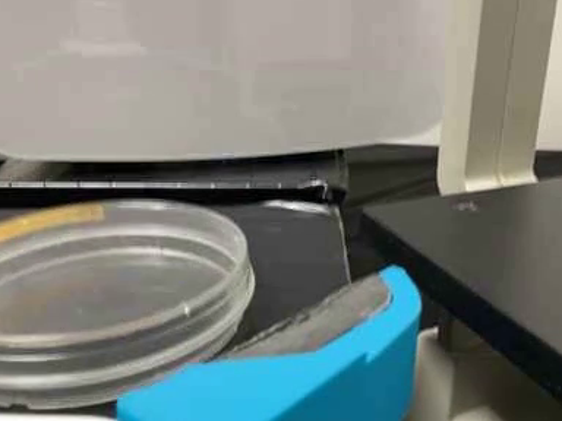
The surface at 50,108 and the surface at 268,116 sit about 12.6 cm from each other.
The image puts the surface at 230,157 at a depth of 41.7 cm.
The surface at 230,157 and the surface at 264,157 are 2.7 cm apart.
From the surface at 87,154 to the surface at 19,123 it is 3.9 cm.
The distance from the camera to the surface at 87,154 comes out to 39.2 cm.
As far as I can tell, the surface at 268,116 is 40.5 cm from the camera.
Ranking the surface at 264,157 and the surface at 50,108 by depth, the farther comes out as the surface at 264,157.
